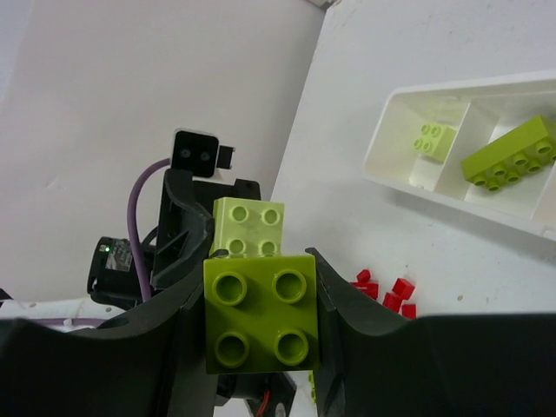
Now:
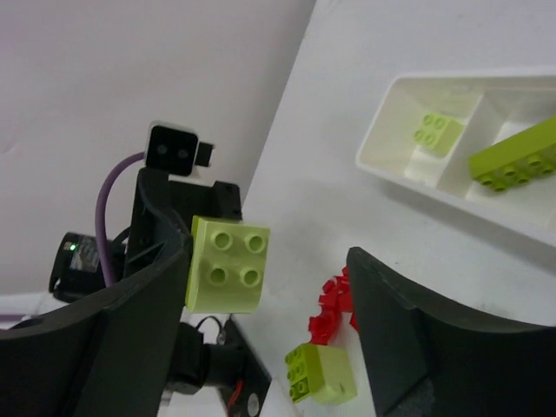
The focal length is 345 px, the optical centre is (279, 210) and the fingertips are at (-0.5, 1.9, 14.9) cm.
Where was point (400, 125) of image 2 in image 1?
[400, 136]
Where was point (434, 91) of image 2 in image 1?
[428, 103]
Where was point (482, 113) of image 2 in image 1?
[471, 120]
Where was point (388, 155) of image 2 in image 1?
[392, 165]
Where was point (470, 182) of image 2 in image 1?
[468, 184]
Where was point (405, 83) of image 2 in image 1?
[401, 97]
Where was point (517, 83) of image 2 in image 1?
[498, 91]
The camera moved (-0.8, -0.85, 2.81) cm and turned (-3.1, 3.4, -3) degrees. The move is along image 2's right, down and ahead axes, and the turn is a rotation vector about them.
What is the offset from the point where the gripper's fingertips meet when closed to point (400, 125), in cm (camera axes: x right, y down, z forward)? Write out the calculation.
Match in image 1: (400, 136)
Lens distortion: small
Without the rotation = (400, 136) rotated by (3.1, -3.4, 3) degrees = (383, 124)
Parallax in x = 383 - 400 = -17 px
Pixels from centre = 383 - 279 = 104 px
Depth = (focal length * move right - pixels from centre * move ahead) / parallax = (345 * (-0.8) - 104 * 2.81) / (-17) = (-276 - 292.24) / (-17) = -568.24 / (-17) = 33.4 cm
Right of the camera = (x - centre x) * depth / focal length = (400 - 279) * 33.4 / 345 = 11.7 cm
Down from the camera = (y - centre y) * depth / focal length = (125 - 210) * 33.4 / 345 = -8.2 cm
From the fingertips = (right, down, depth) - fingertips = (11.7, -8.2, 33.4) - (-0.5, 1.9, 14.9) = (12.2, -10.1, 18.5) cm
Between the fingers? no
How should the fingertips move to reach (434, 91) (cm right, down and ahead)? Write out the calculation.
Match in image 1: (428, 103)
Lens distortion: small
Without the rotation = (428, 103) rotated by (3.1, -3.4, 3) degrees = (412, 92)
Parallax in x = 412 - 434 = -22 px
Pixels from centre = 412 - 279 = 133 px
Depth = (focal length * move right - pixels from centre * move ahead) / parallax = (345 * (-0.8) - 133 * 2.81) / (-22) = (-276 - 373.73) / (-22) = -649.73 / (-22) = 29.5 cm
Right of the camera ~ 13.4 cm
Down from the camera ~ -10.3 cm
From the fingertips = (right, down, depth) - fingertips = (13.4, -10.3, 29.5) - (-0.5, 1.9, 14.9) = (13.9, -12.2, 14.6) cm
Between the fingers? no
